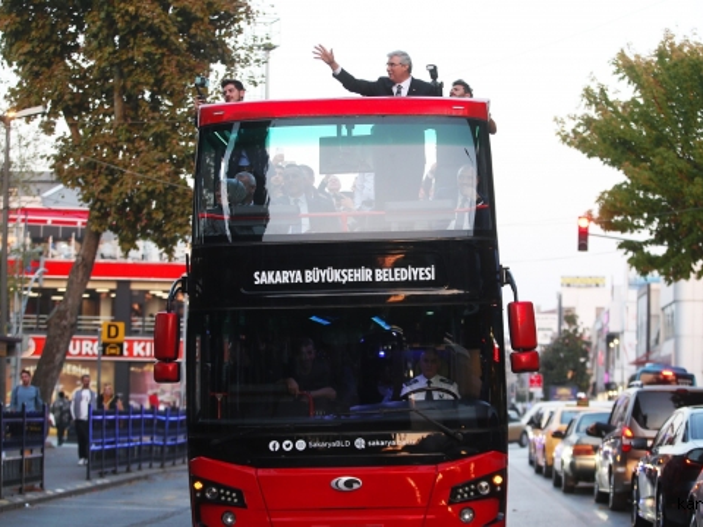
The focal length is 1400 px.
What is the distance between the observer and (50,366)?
33.4 m

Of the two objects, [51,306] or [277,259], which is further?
[51,306]

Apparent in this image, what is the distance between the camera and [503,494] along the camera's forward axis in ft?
32.6

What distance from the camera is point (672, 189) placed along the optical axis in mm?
34544

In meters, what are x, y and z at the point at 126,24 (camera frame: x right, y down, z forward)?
(-4.93, -5.26, 30.78)

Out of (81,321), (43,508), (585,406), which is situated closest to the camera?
(43,508)

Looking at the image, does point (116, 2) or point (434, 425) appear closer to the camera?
point (434, 425)

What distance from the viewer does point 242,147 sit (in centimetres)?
1050

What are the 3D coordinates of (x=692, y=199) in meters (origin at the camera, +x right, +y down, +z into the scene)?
(8.35, -1.56, 34.07)

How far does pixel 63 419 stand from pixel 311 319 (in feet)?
123

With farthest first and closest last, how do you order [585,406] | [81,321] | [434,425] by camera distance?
[81,321]
[585,406]
[434,425]

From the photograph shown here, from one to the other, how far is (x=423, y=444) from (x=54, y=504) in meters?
11.8

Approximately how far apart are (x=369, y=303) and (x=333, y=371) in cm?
55

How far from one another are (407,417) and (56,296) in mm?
64511

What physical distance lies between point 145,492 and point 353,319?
1411 centimetres

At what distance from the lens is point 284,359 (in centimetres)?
998

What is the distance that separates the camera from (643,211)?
116 ft

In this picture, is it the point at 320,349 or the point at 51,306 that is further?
the point at 51,306

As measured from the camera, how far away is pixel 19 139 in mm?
56668

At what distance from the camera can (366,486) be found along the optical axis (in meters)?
9.77

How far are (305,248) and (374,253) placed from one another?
19.6 inches

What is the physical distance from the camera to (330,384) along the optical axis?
996 cm

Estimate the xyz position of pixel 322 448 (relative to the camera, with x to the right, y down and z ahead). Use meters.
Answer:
(-0.20, 1.30, 9.83)
